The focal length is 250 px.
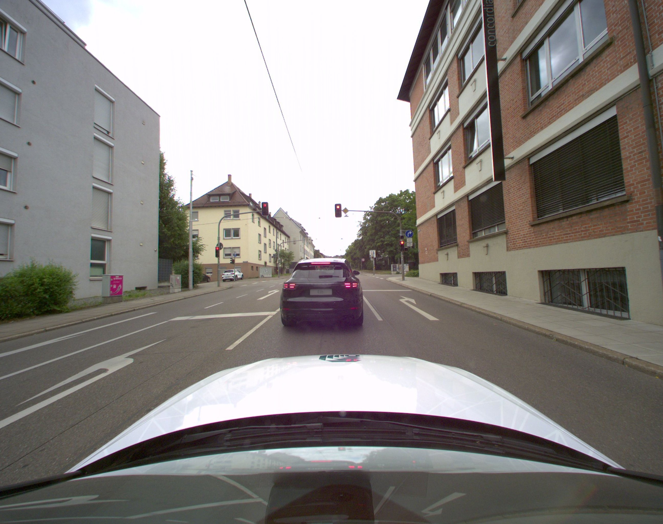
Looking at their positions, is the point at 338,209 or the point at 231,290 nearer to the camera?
the point at 231,290

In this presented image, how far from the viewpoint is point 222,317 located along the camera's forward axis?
7.42m

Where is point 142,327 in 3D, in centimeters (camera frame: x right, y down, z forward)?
(-524, 180, 671)

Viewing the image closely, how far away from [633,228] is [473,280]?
6.64 metres

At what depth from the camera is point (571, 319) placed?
574cm

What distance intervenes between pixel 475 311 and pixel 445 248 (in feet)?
25.9

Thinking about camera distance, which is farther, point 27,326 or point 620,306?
point 27,326

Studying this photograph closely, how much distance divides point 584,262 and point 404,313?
15.7ft

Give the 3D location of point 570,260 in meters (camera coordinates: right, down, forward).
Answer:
(6.50, 0.00, 6.89)

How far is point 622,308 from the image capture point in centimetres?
576

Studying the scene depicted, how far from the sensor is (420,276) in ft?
64.4

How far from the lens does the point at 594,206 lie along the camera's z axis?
20.2ft

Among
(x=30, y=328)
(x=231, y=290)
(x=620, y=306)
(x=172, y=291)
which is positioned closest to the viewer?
(x=620, y=306)

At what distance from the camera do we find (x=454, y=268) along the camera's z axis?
13.7 meters

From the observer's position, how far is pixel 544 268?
7.71m

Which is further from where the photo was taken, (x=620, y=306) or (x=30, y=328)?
(x=30, y=328)

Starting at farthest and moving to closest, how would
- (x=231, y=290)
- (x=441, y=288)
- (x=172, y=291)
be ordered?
(x=231, y=290) → (x=172, y=291) → (x=441, y=288)

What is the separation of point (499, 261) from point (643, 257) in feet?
15.1

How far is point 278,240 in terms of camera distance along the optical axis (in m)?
57.1

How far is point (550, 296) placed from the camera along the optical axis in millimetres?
7865

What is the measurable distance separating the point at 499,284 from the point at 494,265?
79 cm

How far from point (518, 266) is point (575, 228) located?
2.37m

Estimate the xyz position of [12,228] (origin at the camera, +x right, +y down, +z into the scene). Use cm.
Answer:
(-1313, -128, 1006)
